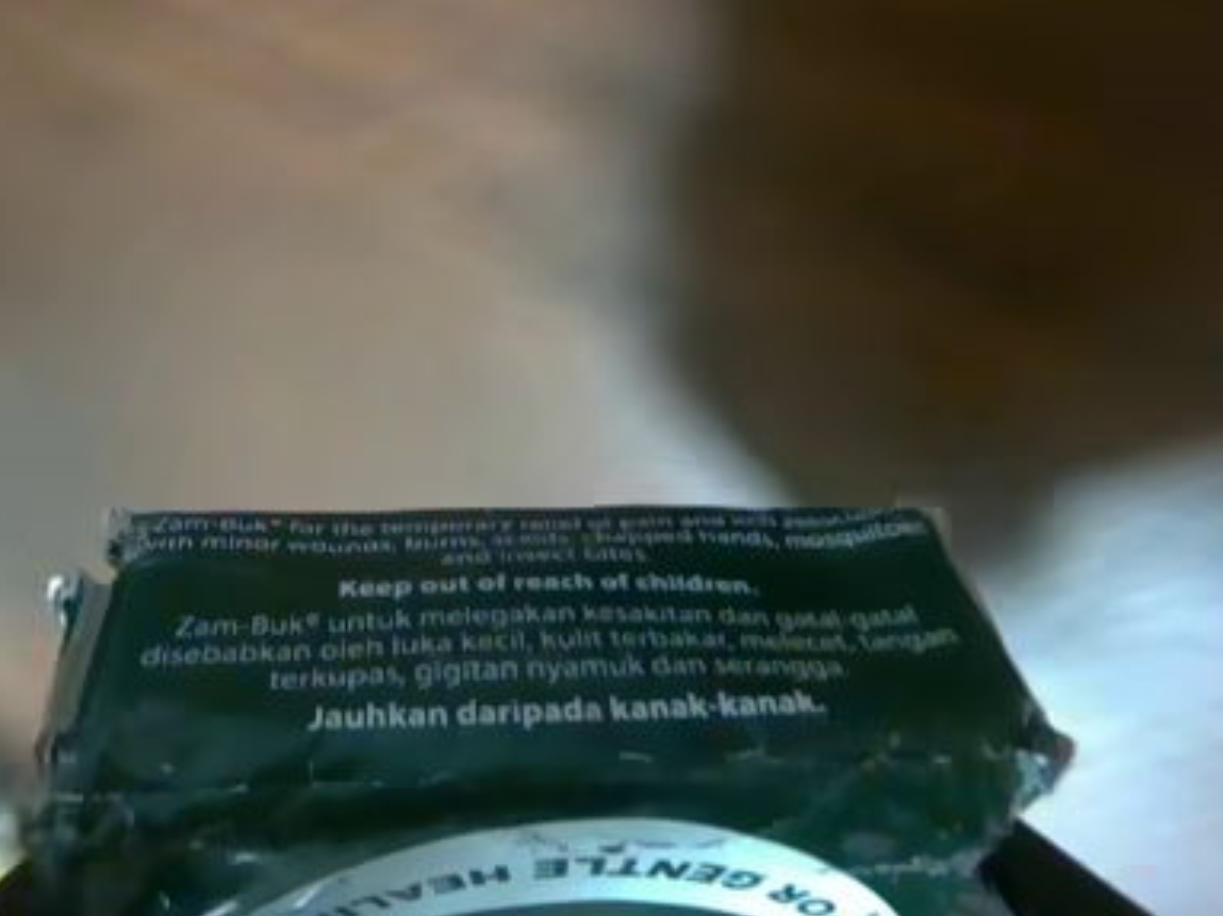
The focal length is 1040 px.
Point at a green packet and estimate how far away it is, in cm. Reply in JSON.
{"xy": [525, 773], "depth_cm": 5.8}
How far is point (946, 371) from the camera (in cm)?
9.8
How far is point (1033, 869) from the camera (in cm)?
6.8
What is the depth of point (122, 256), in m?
0.174
